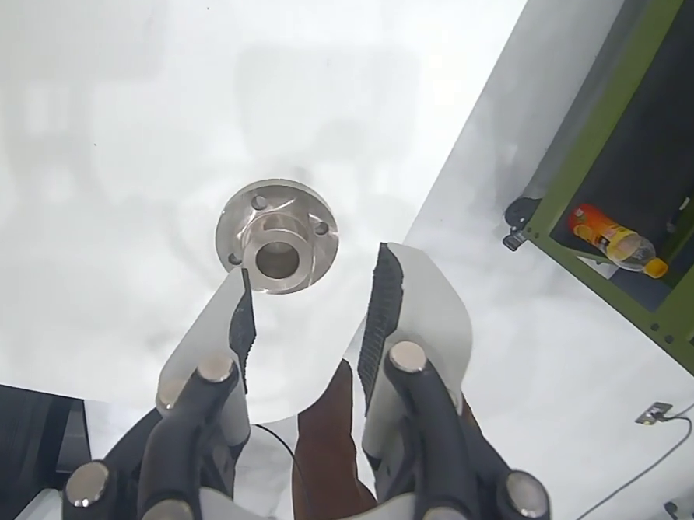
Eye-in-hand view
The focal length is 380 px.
Could you tell me the width of the orange bottle? Report lengths in inches. Reply in plain English. The orange bottle measures 2.7 inches across.
Tell me how long the orange bottle is, end to end. Report lengths in inches. Reply in plain English. Along its longest axis, the orange bottle measures 7.9 inches.
How do the orange bottle and the small metal flange compare, which is closer to the camera? Reply in plain English. In the comparison between the orange bottle and the small metal flange, the closer to the camera is the small metal flange.
